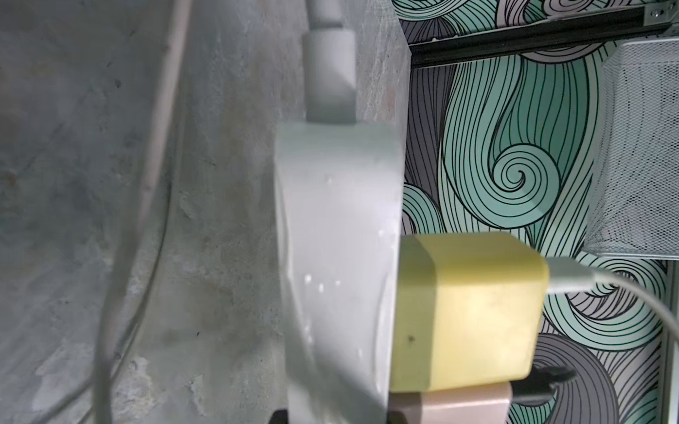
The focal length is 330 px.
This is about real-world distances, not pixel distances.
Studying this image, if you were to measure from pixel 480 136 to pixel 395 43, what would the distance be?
0.766 feet

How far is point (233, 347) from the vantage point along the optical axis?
18.9cm

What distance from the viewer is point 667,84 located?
0.480 meters

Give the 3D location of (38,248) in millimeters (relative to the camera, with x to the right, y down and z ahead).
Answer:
(-100, 11, 105)

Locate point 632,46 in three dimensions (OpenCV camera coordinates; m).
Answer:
(0.400, -0.210, 0.473)

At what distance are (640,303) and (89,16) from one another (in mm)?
711

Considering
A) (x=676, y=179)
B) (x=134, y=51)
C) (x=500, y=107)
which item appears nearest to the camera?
(x=134, y=51)

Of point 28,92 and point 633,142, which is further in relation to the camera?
point 633,142

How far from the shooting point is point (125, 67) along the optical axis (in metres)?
0.133

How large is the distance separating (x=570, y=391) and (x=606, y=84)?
1.497ft

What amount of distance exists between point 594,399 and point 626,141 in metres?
0.383

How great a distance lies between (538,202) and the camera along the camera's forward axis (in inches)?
22.53

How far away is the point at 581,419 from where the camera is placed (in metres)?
0.528

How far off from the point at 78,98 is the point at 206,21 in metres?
0.079

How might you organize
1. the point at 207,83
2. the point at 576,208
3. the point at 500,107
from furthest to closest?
the point at 500,107
the point at 576,208
the point at 207,83

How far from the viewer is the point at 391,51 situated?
0.476 m

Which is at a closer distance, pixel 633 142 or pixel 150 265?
pixel 150 265

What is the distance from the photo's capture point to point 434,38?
0.622 m

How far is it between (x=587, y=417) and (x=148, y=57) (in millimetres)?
728

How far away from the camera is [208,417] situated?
17.2 cm

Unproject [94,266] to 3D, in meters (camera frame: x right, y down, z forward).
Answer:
(-0.093, 0.020, 0.121)

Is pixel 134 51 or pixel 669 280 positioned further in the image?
pixel 669 280

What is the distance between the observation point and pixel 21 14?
0.103 m
